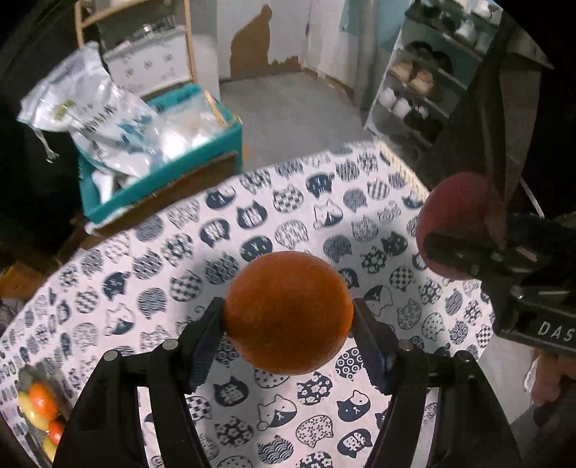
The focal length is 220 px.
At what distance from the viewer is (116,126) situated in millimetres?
285

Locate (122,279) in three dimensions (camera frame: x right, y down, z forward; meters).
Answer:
(-0.204, 0.046, 0.216)

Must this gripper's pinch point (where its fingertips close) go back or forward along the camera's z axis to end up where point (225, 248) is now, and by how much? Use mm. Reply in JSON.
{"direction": "forward", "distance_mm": 130}

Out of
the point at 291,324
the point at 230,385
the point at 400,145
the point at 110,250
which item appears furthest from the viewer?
the point at 400,145

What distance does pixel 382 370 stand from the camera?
6.7 centimetres

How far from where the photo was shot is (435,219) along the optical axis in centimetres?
10.7

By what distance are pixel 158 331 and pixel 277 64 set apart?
1731mm

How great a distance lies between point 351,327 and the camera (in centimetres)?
10.7

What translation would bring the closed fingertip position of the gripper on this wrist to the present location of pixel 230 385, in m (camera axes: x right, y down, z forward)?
(-0.060, 0.118, 0.066)

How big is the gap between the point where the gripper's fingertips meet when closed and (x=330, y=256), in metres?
0.160

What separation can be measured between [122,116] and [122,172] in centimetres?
14.3

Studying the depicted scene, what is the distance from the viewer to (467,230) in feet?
0.301

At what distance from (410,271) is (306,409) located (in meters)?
0.223

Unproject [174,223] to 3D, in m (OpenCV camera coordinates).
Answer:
(-0.139, -0.024, 0.250)

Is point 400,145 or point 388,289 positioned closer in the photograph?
point 388,289

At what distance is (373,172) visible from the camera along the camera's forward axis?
32.5 cm

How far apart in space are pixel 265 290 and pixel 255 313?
0.037 ft

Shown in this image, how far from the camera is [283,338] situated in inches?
3.57

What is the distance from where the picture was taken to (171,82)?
415 mm

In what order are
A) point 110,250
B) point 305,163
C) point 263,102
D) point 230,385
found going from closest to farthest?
point 230,385
point 110,250
point 305,163
point 263,102

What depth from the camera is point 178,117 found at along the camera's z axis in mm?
337

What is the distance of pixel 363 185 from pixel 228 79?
4.659 ft

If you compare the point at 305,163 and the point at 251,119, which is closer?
the point at 305,163

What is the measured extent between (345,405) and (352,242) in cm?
20.7

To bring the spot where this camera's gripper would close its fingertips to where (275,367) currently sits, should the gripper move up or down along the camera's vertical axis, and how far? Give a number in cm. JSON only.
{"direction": "down", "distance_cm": 2.5}

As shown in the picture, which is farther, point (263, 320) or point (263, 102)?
point (263, 102)

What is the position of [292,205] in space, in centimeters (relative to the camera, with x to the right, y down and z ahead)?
(0.8, -4.9, 29.0)
